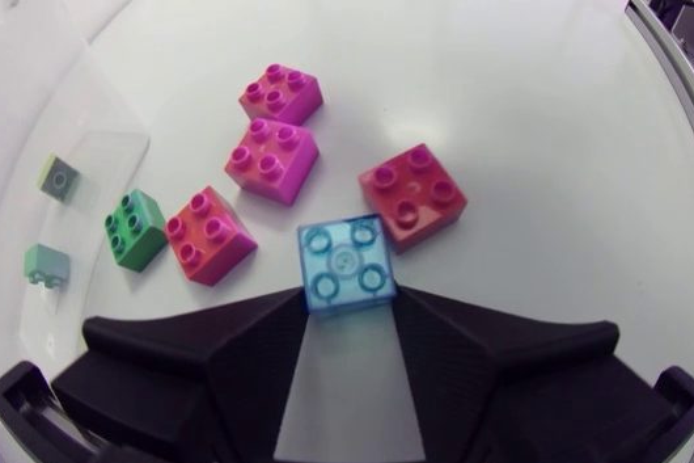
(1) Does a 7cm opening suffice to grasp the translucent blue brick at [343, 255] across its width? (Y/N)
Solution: Y
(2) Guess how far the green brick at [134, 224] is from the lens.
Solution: 0.125m
